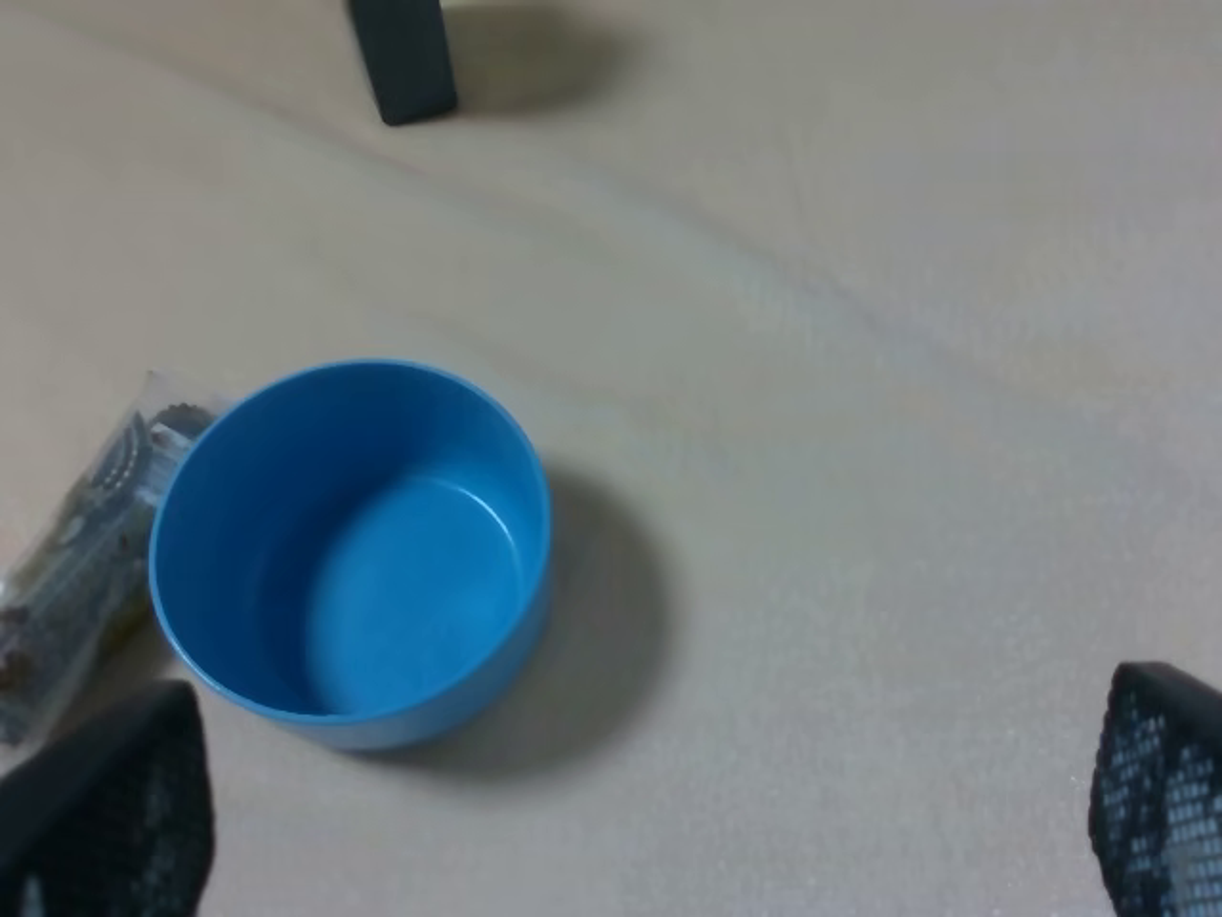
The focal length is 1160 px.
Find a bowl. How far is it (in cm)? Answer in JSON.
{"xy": [350, 545], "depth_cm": 39.1}
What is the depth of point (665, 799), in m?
0.352
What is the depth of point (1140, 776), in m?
0.117
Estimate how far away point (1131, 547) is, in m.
0.388
